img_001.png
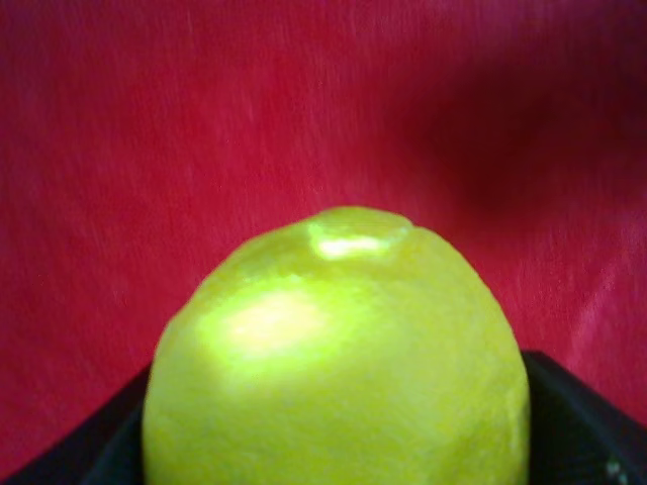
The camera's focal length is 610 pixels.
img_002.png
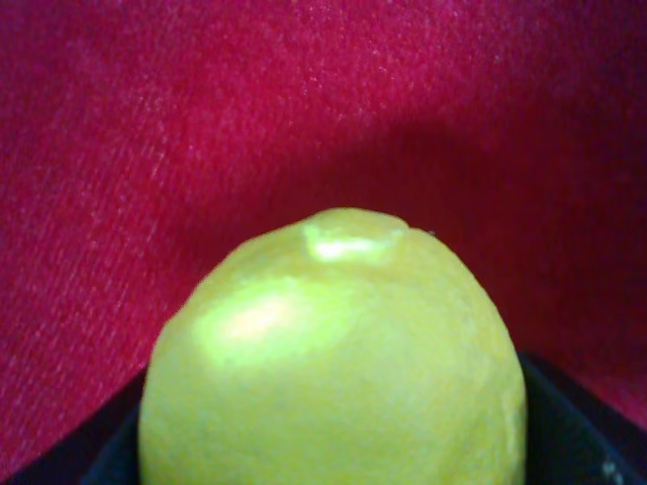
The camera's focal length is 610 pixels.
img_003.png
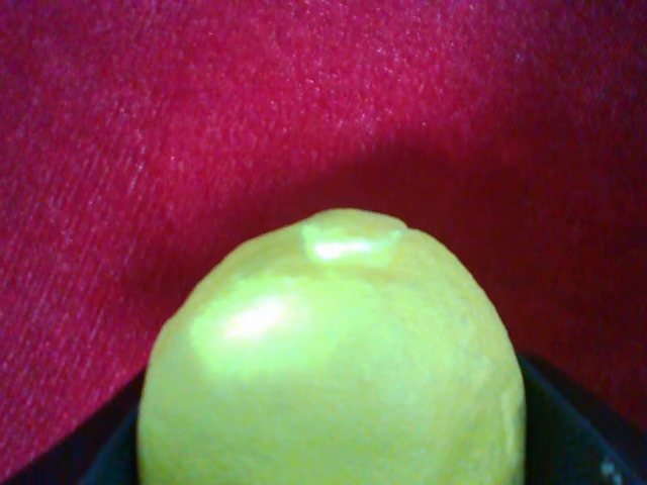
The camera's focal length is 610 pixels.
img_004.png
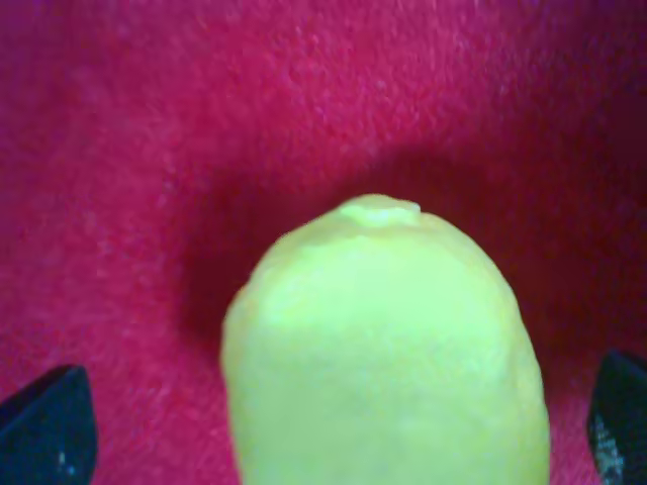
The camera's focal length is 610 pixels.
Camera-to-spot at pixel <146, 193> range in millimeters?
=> 150
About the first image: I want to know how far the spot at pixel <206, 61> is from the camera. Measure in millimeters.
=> 247
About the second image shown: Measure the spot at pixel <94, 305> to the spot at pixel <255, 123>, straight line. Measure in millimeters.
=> 61
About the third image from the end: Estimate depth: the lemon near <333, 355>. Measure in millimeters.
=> 77
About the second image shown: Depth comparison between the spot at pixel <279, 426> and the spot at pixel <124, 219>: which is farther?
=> spot at pixel <124, 219>
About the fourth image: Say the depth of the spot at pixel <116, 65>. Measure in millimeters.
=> 147
